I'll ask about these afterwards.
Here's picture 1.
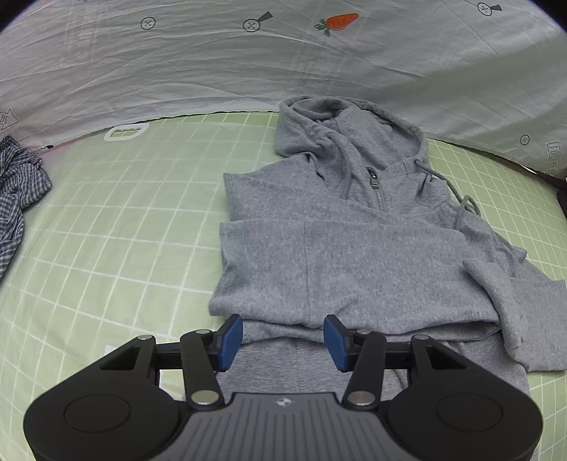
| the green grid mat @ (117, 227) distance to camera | 0.27m |
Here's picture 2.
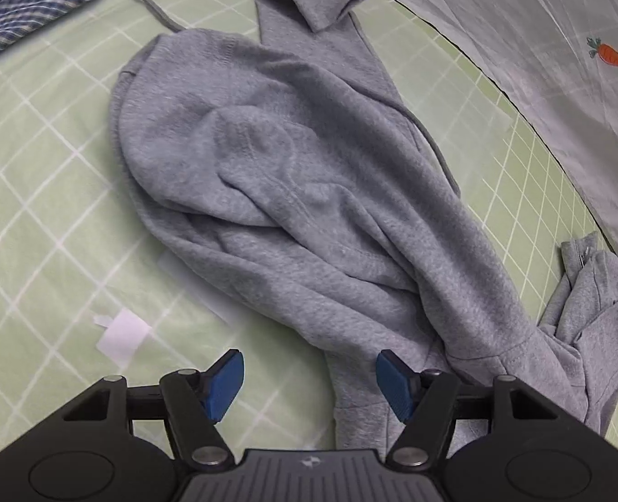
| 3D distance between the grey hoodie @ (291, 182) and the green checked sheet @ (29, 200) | 0.17m |
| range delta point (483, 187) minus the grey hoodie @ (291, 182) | 0.11m |
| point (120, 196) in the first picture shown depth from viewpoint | 0.29m |
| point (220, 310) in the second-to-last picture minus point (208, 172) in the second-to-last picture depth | -0.12m |
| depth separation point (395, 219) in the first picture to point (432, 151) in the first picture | 0.11m |
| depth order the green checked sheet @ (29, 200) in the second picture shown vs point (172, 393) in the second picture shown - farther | The green checked sheet @ (29, 200) in the second picture shown |
